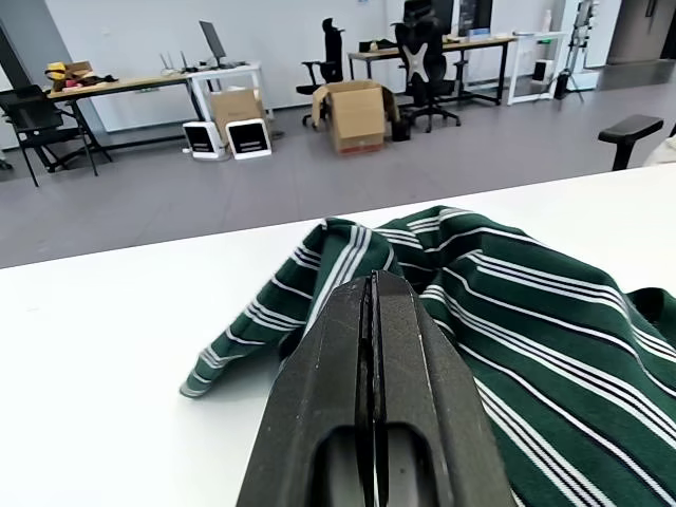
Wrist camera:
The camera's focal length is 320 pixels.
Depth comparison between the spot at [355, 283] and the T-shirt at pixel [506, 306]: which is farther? The T-shirt at pixel [506, 306], I'd say.
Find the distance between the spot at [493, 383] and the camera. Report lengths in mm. Maybe 162 millimetres.
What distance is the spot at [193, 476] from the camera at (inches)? Around 6.9 inches.
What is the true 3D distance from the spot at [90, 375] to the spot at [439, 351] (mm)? Somewhere around 285 millimetres.
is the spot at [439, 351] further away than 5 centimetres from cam yes
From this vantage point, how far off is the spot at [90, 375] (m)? Estimated at 0.241 metres.
